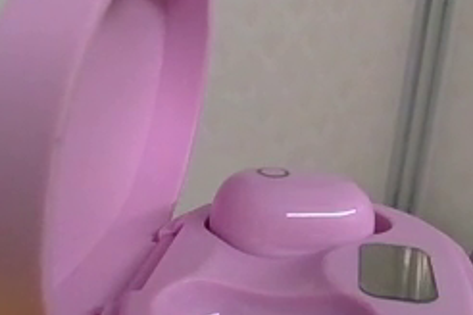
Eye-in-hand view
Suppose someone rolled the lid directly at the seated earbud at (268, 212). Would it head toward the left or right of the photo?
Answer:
Right
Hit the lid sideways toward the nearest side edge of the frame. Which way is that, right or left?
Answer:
Left
